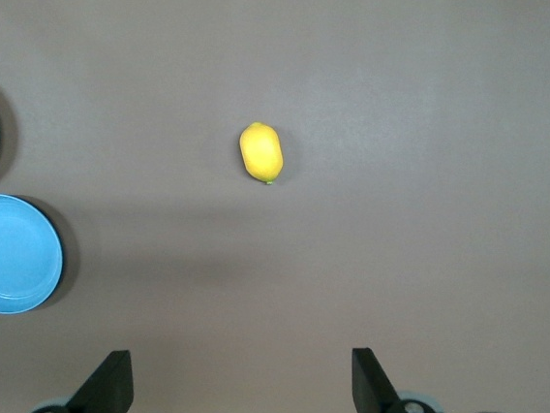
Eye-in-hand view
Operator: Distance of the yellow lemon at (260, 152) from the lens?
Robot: 21.4 inches
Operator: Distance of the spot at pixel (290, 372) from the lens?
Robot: 25.3 inches
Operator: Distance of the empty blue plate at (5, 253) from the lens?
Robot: 24.1 inches
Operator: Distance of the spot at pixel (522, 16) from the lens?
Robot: 22.3 inches
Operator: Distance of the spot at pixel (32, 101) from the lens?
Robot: 23.2 inches
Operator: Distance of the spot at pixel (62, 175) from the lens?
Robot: 23.8 inches
